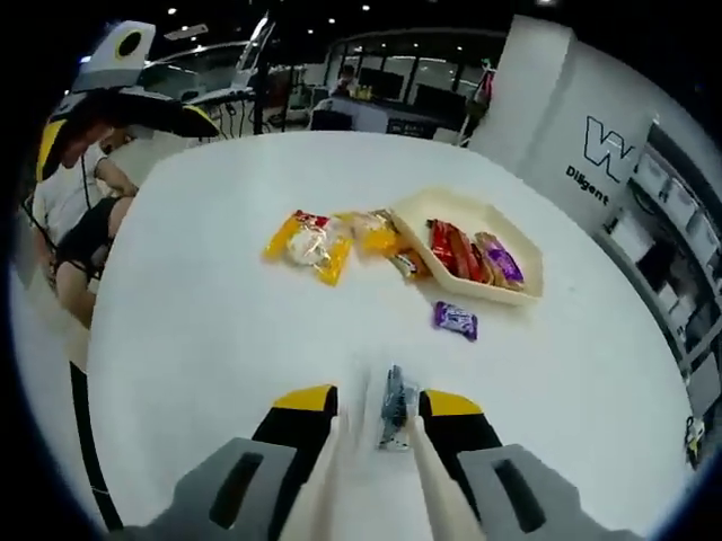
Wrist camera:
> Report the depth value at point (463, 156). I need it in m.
0.832 m.
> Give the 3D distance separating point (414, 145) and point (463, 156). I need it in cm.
22.0 cm.
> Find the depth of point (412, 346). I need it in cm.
18.4 cm.
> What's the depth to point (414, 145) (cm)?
77.6 cm.
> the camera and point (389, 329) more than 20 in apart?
No.
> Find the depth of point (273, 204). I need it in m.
0.310 m.
